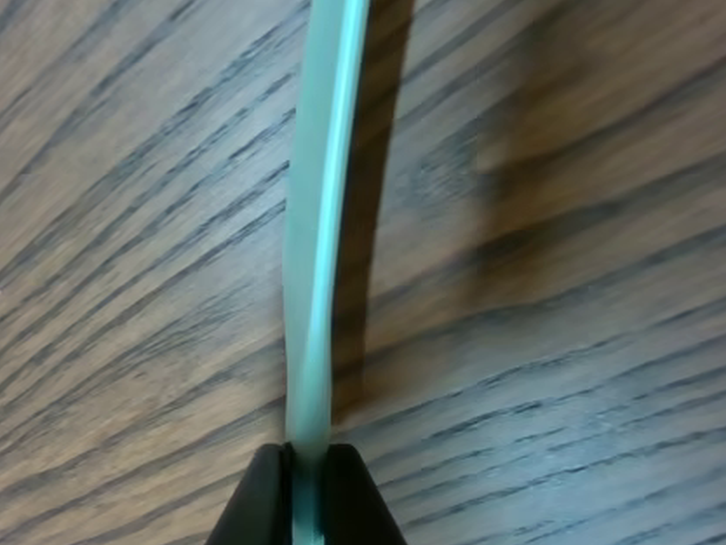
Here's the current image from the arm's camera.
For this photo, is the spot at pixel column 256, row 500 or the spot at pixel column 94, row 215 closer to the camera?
spot at pixel column 256, row 500
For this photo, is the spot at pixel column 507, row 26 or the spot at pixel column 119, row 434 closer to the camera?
spot at pixel column 507, row 26
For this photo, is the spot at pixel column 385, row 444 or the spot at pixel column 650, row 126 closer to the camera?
spot at pixel column 650, row 126
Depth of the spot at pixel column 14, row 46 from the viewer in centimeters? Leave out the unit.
8.9
